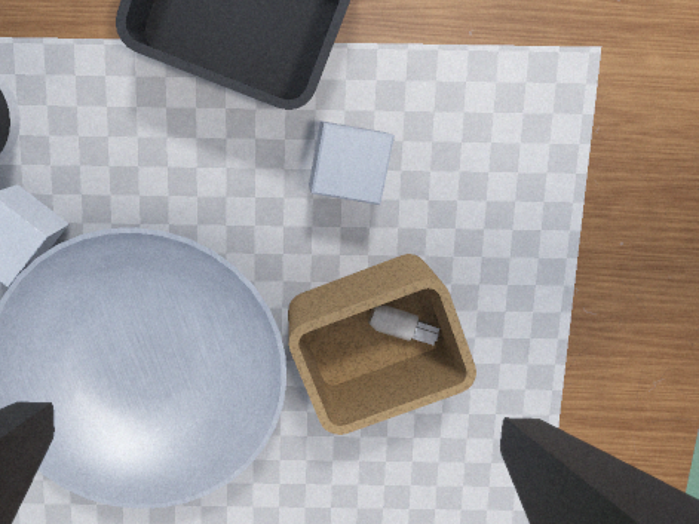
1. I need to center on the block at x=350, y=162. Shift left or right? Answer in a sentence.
From the hand's current position, the block at x=350, y=162 is to the right.
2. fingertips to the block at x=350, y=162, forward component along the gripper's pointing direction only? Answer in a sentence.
The gripper's remaining advance to be level with the block at x=350, y=162 is 10.3 in.
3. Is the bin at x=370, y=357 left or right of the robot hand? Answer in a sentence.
The lateral correction needed for the bin at x=370, y=357 is to the right.
